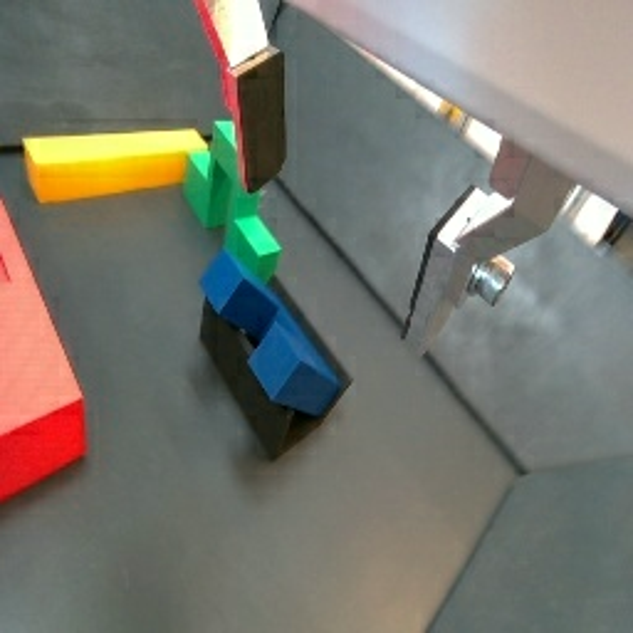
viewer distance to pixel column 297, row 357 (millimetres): 265
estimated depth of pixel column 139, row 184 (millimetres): 470
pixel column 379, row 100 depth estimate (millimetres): 570
